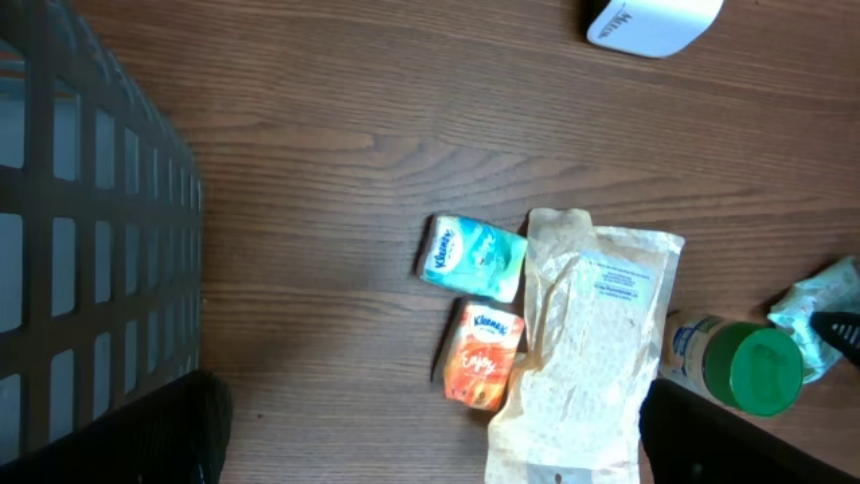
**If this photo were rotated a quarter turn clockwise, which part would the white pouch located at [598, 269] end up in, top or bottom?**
Bottom.

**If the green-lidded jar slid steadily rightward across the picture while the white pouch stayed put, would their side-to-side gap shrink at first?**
No.

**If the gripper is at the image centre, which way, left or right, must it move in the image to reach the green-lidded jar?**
Right.

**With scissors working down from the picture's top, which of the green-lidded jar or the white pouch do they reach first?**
The white pouch.

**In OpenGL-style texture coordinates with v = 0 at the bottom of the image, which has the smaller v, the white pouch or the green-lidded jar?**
The green-lidded jar.

